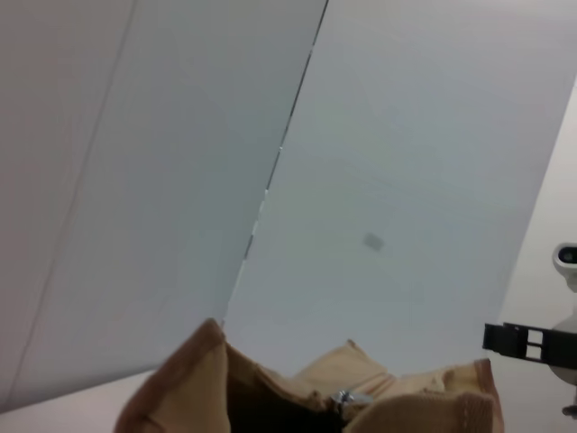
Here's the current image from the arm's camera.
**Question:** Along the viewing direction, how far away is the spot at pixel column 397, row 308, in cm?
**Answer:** 83.7

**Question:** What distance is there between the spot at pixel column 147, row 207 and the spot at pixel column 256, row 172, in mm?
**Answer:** 249

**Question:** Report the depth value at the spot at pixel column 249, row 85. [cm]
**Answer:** 76.8

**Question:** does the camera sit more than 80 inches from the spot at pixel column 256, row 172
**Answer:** No

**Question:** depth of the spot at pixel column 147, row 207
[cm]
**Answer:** 65.3

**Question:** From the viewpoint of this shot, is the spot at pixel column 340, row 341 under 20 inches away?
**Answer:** No

